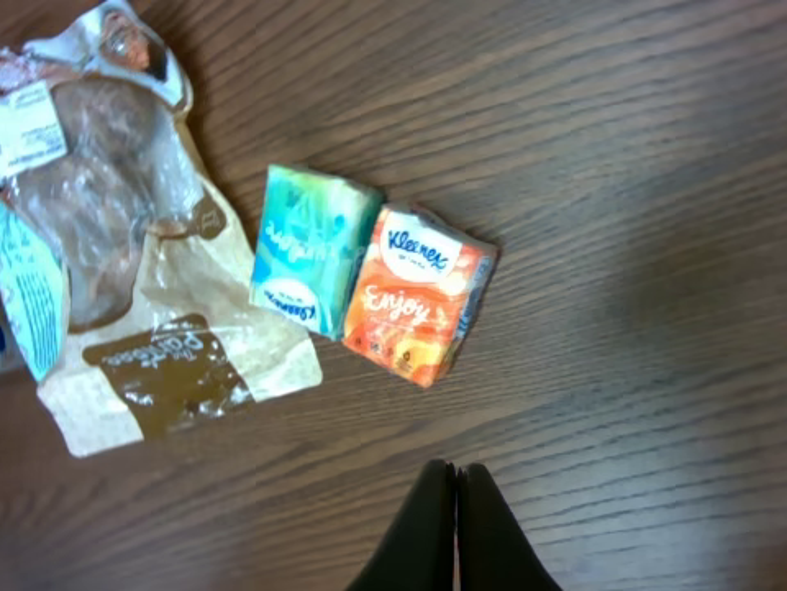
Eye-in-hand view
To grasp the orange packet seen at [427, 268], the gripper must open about 55 mm.
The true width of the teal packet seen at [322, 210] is 51 mm.
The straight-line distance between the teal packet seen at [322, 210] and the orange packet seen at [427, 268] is 58 mm.
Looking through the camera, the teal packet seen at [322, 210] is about 247 mm away.
